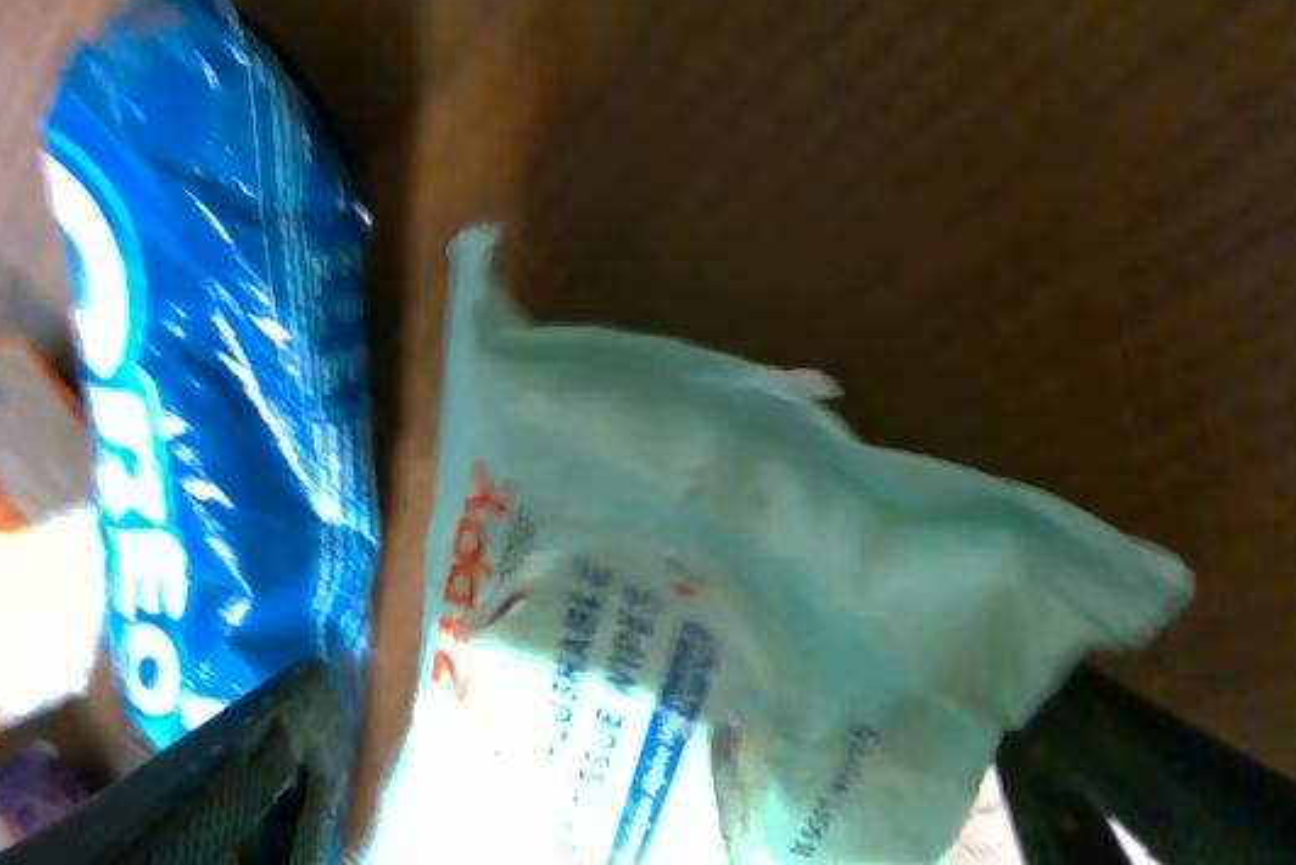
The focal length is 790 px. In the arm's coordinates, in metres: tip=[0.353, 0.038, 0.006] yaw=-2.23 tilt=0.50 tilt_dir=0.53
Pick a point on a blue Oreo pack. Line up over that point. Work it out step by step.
Blue Oreo pack: at (203, 205)
Spot straight below the gripper: (641, 713)
Gap right in the picture ≈ -0.055 m
Gap up in the picture ≈ 0.060 m
Picture right, in the arm's axes = (cos(yaw), sin(yaw)) = (cos(-2.23), sin(-2.23)) = (-0.612, -0.790)
Picture up, in the arm's axes = (-sin(yaw), cos(yaw)) = (0.790, -0.612)
Move = gap right × picture right + gap up × picture up = -0.055 × (-0.612, -0.790) + 0.060 × (0.790, -0.612) = (0.081, 0.007) m
Goal = tip + move = (0.353, 0.038) + (0.081, 0.007) = (0.434, 0.045) m
Length of the move = √(0.081² + 0.007²) = 0.081 m
Lined up before moving (within 0.02 m)? 0.081 ≥ 0.02, so no
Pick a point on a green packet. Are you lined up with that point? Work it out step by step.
Green packet: at (761, 610)
Spot straight below the gripper: (641, 713)
Gap right in the picture ≈ 0.016 m
Gap up in the picture ≈ 0.021 m
Picture right, in the arm's axes = (cos(yaw), sin(yaw)) = (cos(-2.23), sin(-2.23)) = (-0.612, -0.790)
Picture up, in the arm's axes = (-sin(yaw), cos(yaw)) = (0.790, -0.612)
Move = gap right × picture right + gap up × picture up = 0.016 × (-0.612, -0.790) + 0.021 × (0.790, -0.612) = (0.007, -0.025) m
Goal = tip + move = (0.353, 0.038) + (0.007, -0.025) = (0.360, 0.013) m
Length of the move = √(0.007² + (-0.025)²) = 0.026 m
Lined up (within 0.02 m)? 0.026 ≥ 0.02, so no
